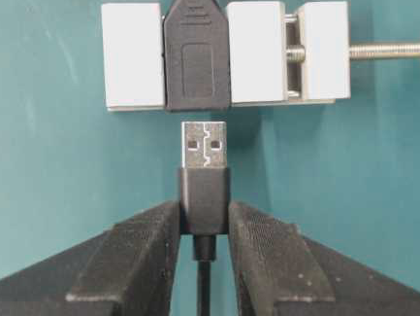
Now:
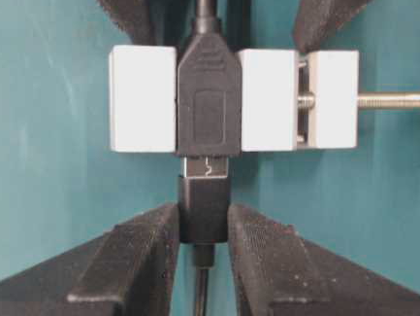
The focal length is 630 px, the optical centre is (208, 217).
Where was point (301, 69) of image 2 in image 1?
[291, 22]
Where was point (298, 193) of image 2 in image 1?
[300, 151]
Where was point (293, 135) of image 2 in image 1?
[283, 88]
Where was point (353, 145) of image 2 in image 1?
[346, 96]
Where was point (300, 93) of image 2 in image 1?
[289, 46]
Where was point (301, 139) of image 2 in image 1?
[295, 94]
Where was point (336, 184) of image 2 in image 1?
[338, 139]
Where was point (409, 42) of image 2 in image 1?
out of view
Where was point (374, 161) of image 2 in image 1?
[377, 115]
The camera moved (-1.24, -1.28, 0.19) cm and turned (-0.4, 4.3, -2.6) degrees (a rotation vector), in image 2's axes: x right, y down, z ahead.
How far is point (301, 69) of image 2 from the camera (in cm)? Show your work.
In image 1: (291, 22)
Lens distortion: small
With the camera's turn undone = (291, 22) rotated by (0.4, -4.3, 2.6) degrees = (252, 22)
Shift in x = 252 - 301 = -49 px
Pixels from centre = 252 - 208 = 44 px
Depth = (focal length · move right - pixels from centre · move ahead) / shift = (630 · (-1.24) - 44 · 0.19) / (-49) = (-781.2 - 8.36) / (-49) = -789.56 / (-49) = 16.1 cm
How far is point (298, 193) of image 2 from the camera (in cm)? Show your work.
In image 1: (300, 151)
Lens distortion: small
With the camera's turn undone = (300, 151) rotated by (0.4, -4.3, 2.6) degrees = (255, 150)
Shift in x = 255 - 298 = -43 px
Pixels from centre = 255 - 208 = 47 px
Depth = (focal length · move right - pixels from centre · move ahead) / shift = (630 · (-1.24) - 47 · 0.19) / (-43) = (-781.2 - 8.93) / (-43) = -790.13 / (-43) = 18.4 cm
